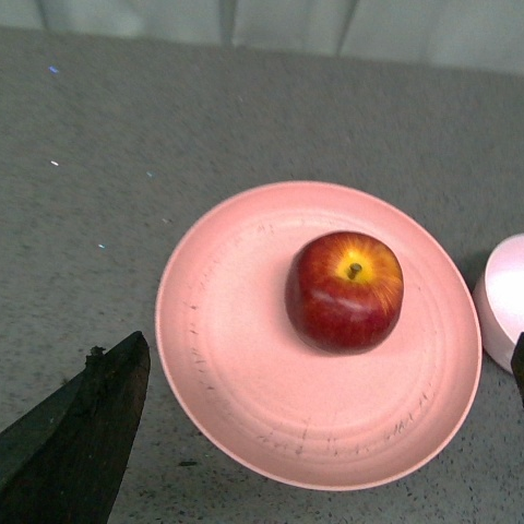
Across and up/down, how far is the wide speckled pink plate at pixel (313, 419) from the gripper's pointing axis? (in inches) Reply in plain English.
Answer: It's 0.3 inches to the right and 6.4 inches down.
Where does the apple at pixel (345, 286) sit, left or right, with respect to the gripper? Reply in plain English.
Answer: Going by the photo, right.
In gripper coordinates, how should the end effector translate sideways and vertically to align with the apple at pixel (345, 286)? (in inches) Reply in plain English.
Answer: To center the apple at pixel (345, 286) on the tool axis, the gripper moves 1.0 inches to the right and 2.8 inches down.
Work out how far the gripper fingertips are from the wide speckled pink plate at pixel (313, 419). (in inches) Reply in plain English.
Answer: Distance is 8.0 inches.
